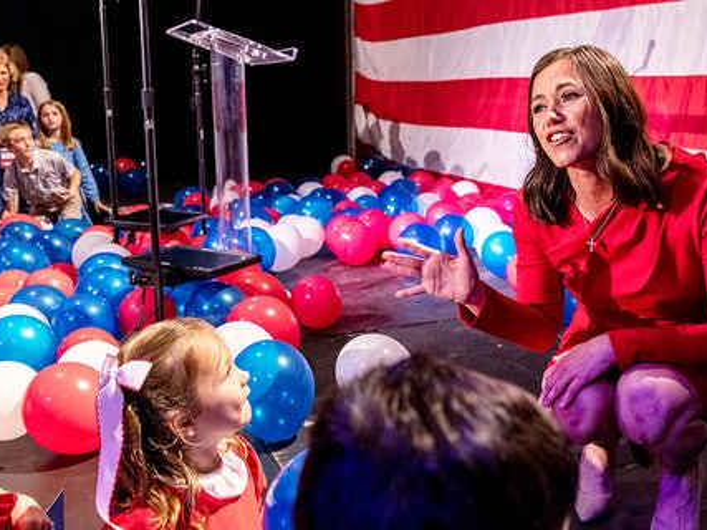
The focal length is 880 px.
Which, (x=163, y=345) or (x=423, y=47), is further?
(x=423, y=47)

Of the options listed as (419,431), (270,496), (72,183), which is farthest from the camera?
(72,183)

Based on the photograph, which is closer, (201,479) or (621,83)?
(201,479)

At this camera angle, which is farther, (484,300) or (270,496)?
(484,300)

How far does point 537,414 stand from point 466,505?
98 millimetres

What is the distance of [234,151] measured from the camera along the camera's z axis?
11.2ft

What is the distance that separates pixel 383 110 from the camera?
7.32 metres

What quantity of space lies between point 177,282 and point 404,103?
4062 mm

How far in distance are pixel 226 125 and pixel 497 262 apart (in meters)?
1.51

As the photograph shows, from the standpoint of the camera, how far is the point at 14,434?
2553 mm

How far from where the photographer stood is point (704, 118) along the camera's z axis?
3.94 meters

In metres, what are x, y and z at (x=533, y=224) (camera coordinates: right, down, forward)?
(0.41, -0.09, 2.03)

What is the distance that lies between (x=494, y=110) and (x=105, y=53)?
262cm

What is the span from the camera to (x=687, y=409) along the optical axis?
5.62 ft

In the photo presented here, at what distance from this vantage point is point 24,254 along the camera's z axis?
12.8 ft

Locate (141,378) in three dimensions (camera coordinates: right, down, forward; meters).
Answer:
(-0.32, 0.17, 1.31)

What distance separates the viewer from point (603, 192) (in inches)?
74.8

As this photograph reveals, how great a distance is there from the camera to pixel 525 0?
17.0 ft

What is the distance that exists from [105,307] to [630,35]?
2818mm

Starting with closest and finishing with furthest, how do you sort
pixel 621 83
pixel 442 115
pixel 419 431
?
pixel 419 431 < pixel 621 83 < pixel 442 115

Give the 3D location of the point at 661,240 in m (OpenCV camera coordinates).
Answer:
(0.63, -0.05, 1.83)

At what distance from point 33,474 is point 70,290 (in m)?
1.42

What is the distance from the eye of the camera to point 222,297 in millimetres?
3208
